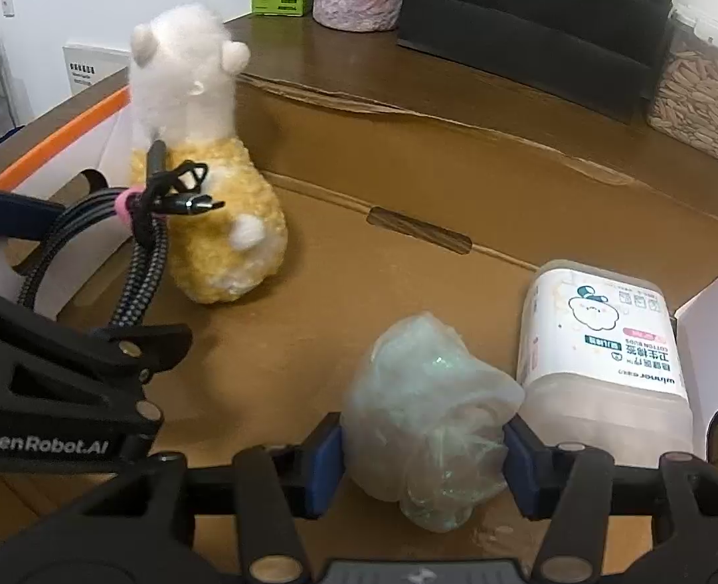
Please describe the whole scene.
A black gripper with blue pads is at a crumpled, translucent, shiny item inside an open cardboard box. A fluffy white and yellow plush toy stands at the left near a bundled cable, and a labelled plastic container is on the right. Behind the box is a dark brown surface with a few other items on it.
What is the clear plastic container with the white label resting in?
An open cardboard box
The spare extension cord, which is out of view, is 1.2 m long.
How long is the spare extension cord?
1.2 m
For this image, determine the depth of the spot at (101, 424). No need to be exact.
10 centimeters
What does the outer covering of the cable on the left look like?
It has a braided, woven texture in black and grey.
